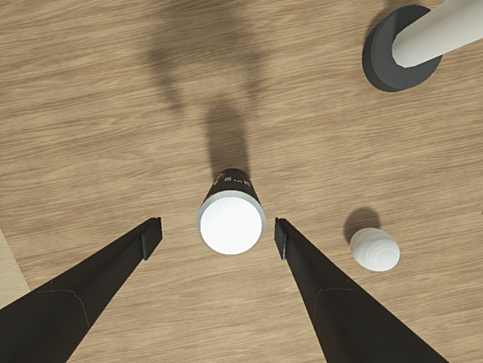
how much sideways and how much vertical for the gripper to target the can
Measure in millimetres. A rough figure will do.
right: 9 mm, up: 8 mm

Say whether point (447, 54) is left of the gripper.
nope

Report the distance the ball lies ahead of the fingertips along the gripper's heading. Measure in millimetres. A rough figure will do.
87 mm

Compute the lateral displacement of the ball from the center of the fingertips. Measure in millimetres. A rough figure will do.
right: 188 mm

